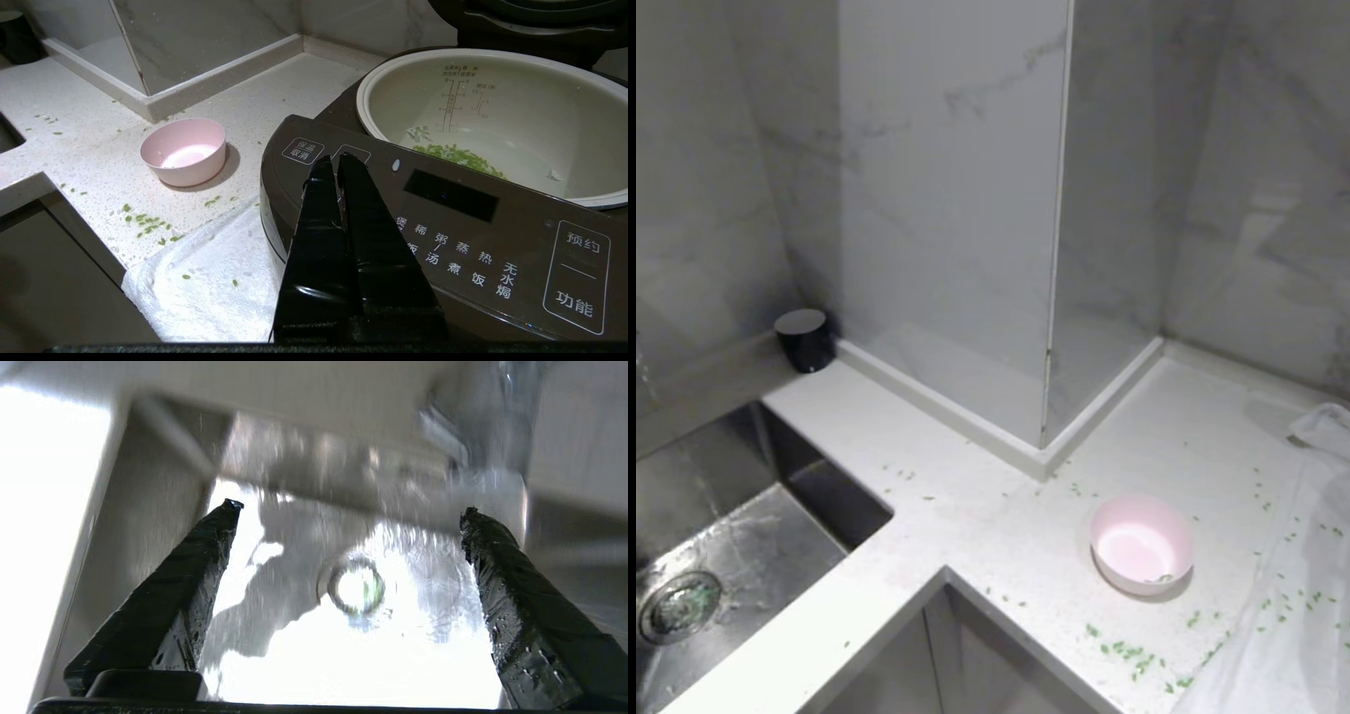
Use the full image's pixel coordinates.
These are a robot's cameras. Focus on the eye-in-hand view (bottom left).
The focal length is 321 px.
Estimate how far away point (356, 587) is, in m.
0.479
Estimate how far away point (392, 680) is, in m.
0.467
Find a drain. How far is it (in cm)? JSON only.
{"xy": [356, 586], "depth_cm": 47.9}
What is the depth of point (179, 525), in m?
0.408
